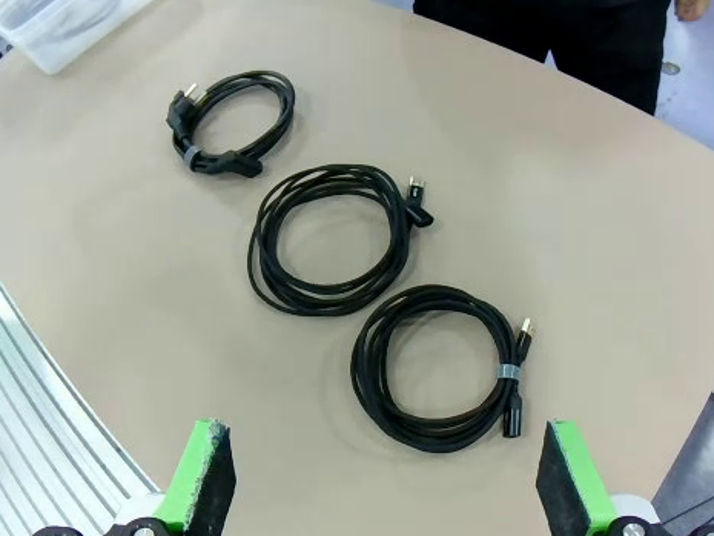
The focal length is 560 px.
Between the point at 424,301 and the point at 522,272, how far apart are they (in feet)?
0.311

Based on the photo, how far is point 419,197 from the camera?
20.19 inches

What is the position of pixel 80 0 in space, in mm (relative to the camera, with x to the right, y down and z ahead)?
(-422, -412, 709)

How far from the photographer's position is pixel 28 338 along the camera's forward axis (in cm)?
72.1

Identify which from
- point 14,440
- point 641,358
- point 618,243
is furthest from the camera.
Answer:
point 14,440

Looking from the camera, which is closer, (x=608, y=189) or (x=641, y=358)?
(x=641, y=358)

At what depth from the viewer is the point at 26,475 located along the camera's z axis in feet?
2.017

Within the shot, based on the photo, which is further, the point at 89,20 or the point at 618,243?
the point at 89,20

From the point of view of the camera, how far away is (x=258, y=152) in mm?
579

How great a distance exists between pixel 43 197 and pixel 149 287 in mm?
248

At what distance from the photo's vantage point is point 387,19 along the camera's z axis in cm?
68.1

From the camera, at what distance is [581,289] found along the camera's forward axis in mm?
459

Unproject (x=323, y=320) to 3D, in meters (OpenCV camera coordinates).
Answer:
(-0.030, 0.046, 0.486)

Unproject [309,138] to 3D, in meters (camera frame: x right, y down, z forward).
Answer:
(-0.052, -0.141, 0.594)

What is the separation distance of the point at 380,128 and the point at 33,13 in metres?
0.732

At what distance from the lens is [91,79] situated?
2.444 ft

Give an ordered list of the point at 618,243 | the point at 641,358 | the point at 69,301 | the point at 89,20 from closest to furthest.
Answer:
the point at 641,358, the point at 618,243, the point at 69,301, the point at 89,20

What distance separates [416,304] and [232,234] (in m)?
0.207

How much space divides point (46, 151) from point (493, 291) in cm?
61.9

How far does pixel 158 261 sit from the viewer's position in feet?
1.803

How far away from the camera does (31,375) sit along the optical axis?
0.689 metres

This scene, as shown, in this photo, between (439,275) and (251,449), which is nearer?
(251,449)

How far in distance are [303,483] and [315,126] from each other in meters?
0.375
